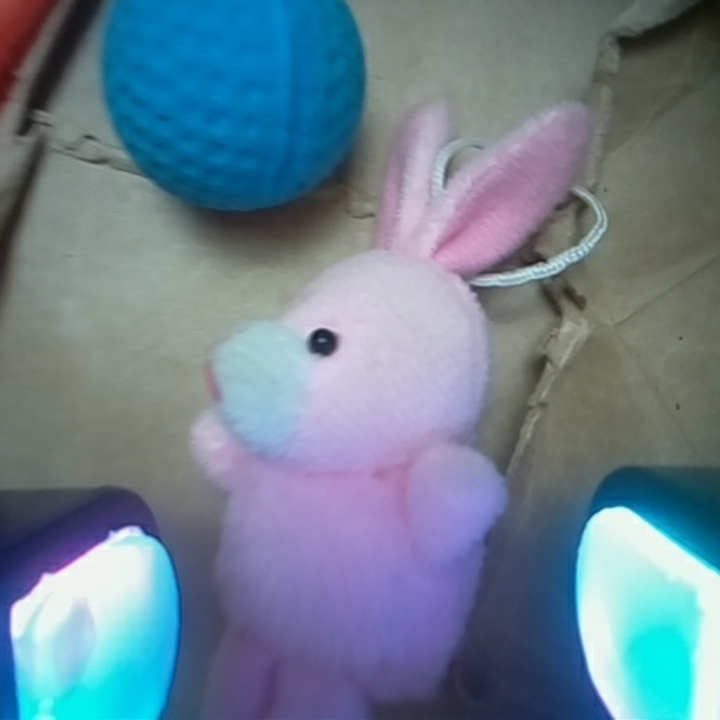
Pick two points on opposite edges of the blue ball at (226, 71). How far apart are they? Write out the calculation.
Physical size ≈ 3.7 cm
Opposite edges: (104, 71), (363, 71)
Size in pixels = 363 − 104 = 259 px
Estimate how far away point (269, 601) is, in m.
0.070
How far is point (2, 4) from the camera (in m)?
0.089
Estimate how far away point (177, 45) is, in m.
0.069
